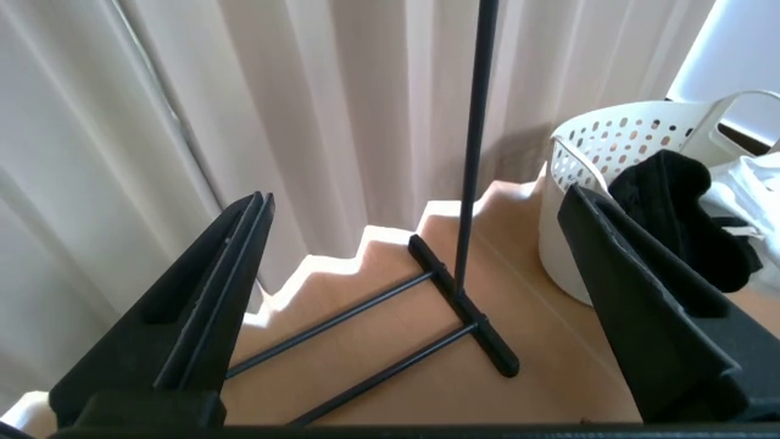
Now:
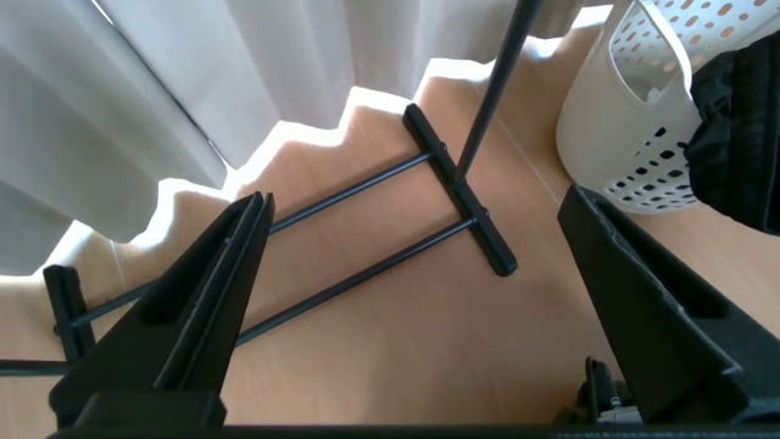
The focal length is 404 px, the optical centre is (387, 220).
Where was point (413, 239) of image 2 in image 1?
[422, 346]
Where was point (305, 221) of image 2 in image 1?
[325, 334]
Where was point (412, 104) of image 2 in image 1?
[415, 235]
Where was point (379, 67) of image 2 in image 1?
[386, 207]
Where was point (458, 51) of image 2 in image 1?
[450, 193]
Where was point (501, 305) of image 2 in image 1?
[509, 403]
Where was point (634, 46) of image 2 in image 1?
[586, 180]
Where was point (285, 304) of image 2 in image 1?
[305, 409]
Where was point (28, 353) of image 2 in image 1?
out of view
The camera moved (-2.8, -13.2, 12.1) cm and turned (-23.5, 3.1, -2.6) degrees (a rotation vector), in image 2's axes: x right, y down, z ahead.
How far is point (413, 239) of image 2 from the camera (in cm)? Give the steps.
Same point in image 1: (422, 346)
Lens distortion: small
With the camera's turn undone = (422, 346) rotated by (23.5, -3.1, 2.6) degrees = (397, 177)
Shift in y = 177 - 239 = -62 px
Pixels from centre = 177 - 220 = -43 px
Depth = (focal length · move down - pixels from centre · move ahead) / shift = (404 · (-13.2) - (-43) · 12.1) / (-62) = (-5332.8 - (-520.3)) / (-62) = -4812.5 / (-62) = 77.6 cm
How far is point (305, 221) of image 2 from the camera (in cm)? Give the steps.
Same point in image 1: (325, 334)
Lens distortion: small
With the camera's turn undone = (325, 334) rotated by (23.5, -3.1, 2.6) degrees = (303, 162)
Shift in y = 162 - 221 = -59 px
Pixels from centre = 162 - 220 = -58 px
Depth = (focal length · move down - pixels from centre · move ahead) / shift = (404 · (-13.2) - (-58) · 12.1) / (-59) = (-5332.8 - (-701.8)) / (-59) = -4631 / (-59) = 78.5 cm
